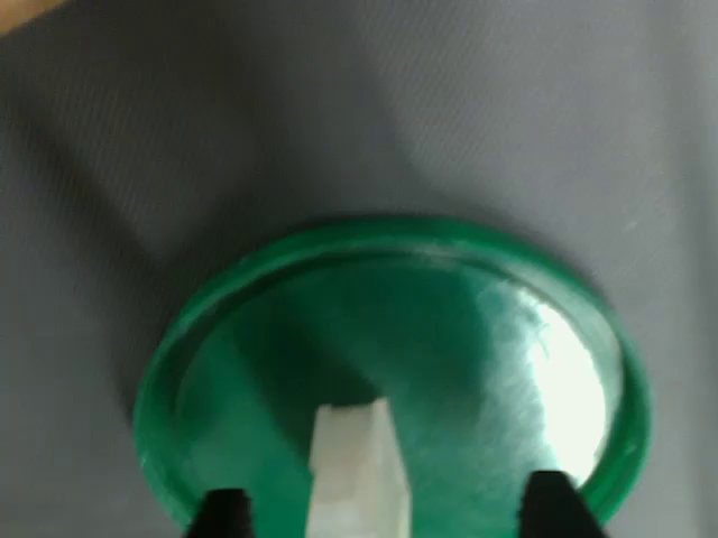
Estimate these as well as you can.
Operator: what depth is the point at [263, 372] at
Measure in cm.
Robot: About 11.8 cm
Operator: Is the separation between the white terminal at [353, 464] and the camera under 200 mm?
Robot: Yes
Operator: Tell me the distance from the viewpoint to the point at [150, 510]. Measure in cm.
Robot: About 14.2 cm
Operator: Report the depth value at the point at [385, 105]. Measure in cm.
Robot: About 9.5 cm
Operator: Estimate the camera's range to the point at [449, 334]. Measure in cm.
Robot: About 11.3 cm
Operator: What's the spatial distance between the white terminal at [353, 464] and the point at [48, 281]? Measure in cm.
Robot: About 5.7 cm
